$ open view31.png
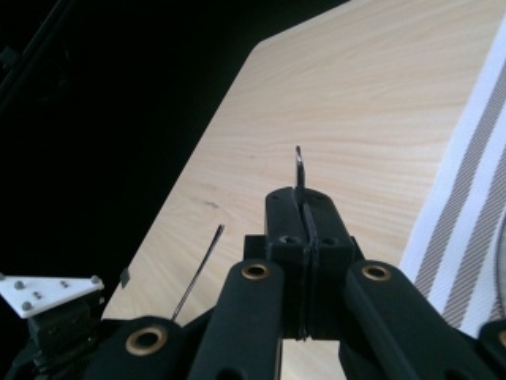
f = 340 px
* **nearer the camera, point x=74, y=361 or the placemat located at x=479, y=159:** The placemat located at x=479, y=159.
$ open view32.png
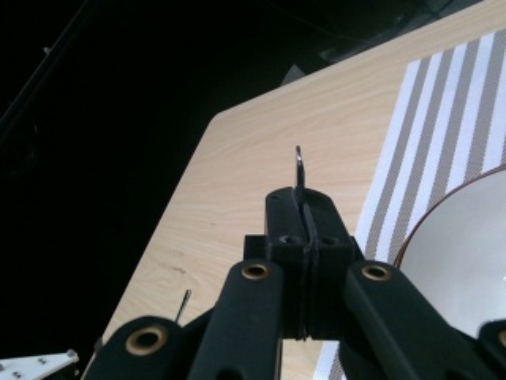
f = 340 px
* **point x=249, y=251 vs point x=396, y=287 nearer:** Point x=396, y=287.
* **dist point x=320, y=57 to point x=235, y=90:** 499 mm.
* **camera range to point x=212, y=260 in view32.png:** 471 mm.
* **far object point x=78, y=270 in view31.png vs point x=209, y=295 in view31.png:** Point x=78, y=270 in view31.png.
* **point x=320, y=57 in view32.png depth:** 1676 mm.
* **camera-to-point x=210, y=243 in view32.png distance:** 497 mm.
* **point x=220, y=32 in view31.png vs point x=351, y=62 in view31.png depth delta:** 850 mm.
